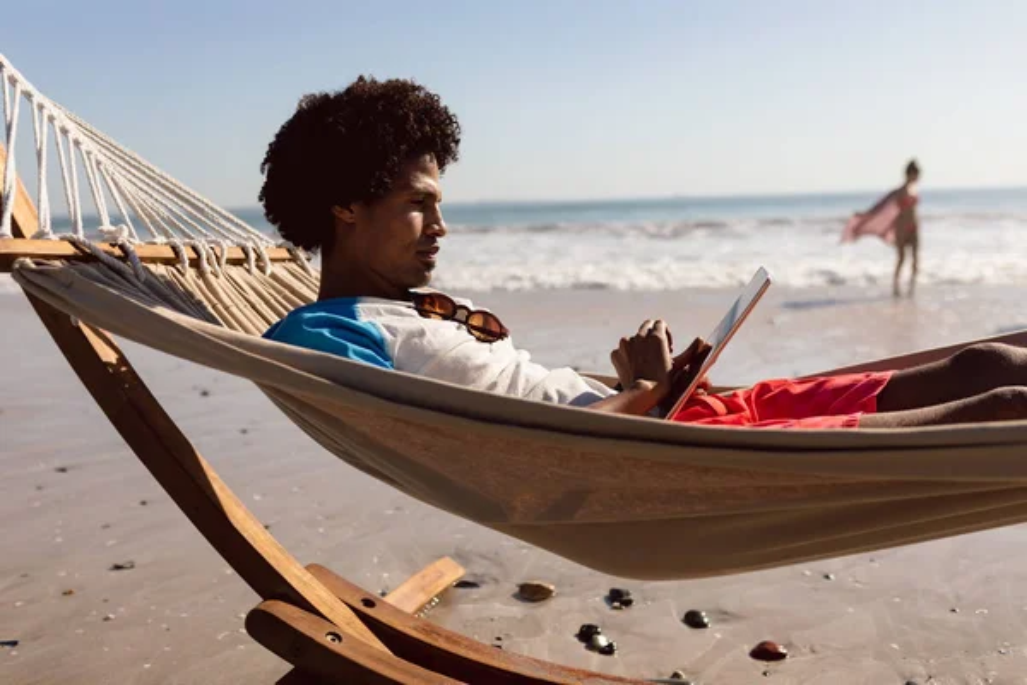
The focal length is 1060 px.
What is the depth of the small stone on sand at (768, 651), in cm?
212.9
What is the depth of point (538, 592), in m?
2.44
